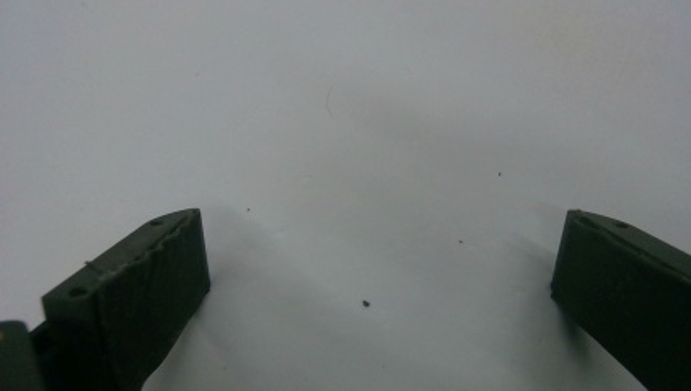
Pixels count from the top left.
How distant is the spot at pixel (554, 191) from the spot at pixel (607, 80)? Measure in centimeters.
5.3 centimeters
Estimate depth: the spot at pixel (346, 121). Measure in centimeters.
12.0 centimeters
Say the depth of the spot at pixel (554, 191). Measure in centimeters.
11.0 centimeters
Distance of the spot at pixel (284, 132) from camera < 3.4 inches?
no
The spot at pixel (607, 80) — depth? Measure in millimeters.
128 millimeters
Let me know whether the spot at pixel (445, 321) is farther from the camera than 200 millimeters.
no
